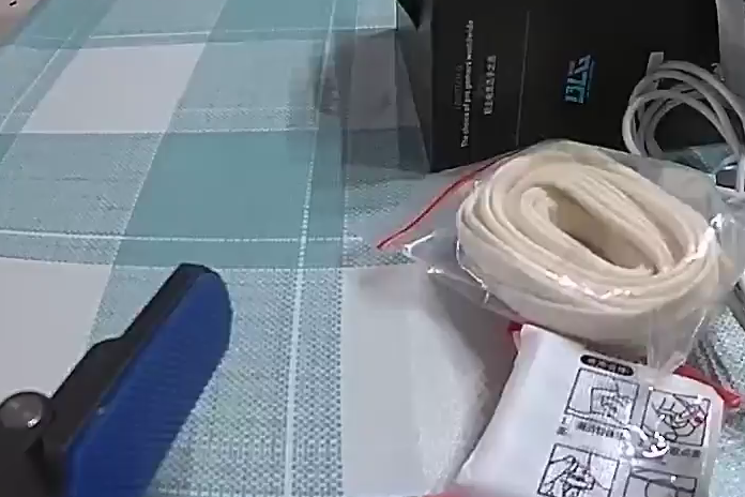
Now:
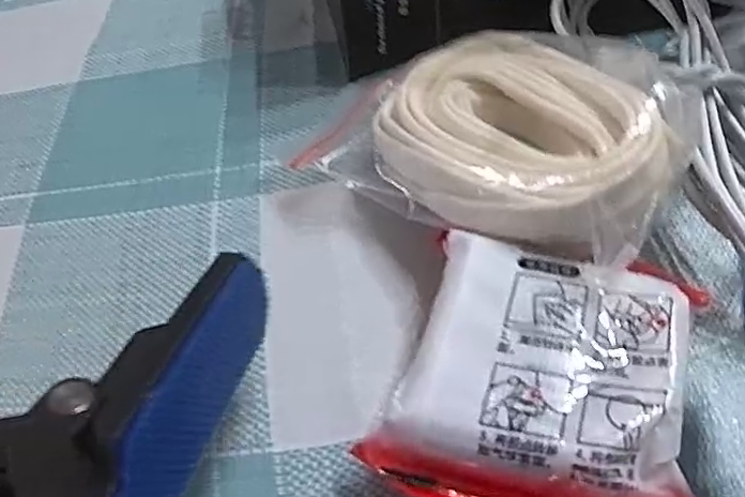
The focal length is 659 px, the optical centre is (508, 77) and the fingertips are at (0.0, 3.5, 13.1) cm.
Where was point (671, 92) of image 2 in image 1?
[727, 221]
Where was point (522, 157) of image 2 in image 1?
[592, 266]
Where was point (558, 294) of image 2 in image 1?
[612, 389]
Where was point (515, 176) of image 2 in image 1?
[586, 284]
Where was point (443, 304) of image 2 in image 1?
[513, 388]
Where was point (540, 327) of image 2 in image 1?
[595, 415]
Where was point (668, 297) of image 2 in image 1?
[706, 398]
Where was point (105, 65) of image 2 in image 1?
[193, 120]
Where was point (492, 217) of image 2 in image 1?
[562, 318]
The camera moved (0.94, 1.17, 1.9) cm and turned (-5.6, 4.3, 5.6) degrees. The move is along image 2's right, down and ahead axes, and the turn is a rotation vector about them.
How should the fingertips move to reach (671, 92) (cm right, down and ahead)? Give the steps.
Match in image 1: (727, 221)
Lens distortion: too large to triangulate
Depth ~ 13.4 cm
Right of the camera = (x - centre x) * depth / focal length = (671 - 508) * 13.4 / 659 = 3.3 cm
Down from the camera = (y - centre y) * depth / focal length = (92 - 77) * 13.4 / 659 = 0.3 cm
Offset = (right, down, depth) - fingertips = (3.3, 0.3, 13.4) - (0.0, 3.5, 13.1) = (3.3, -3.2, 0.3) cm
Would closing now pinch that exact spot? no
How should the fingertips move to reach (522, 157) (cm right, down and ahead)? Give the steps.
Match in image 1: (592, 266)
Lens distortion: too large to triangulate
Depth ~ 13.8 cm
Right of the camera = (x - centre x) * depth / focal length = (522 - 508) * 13.8 / 659 = 0.3 cm
Down from the camera = (y - centre y) * depth / focal length = (157 - 77) * 13.8 / 659 = 1.7 cm
Offset = (right, down, depth) - fingertips = (0.3, 1.7, 13.8) - (0.0, 3.5, 13.1) = (0.3, -1.8, 0.7) cm
Would closing now pinch that exact spot? maybe
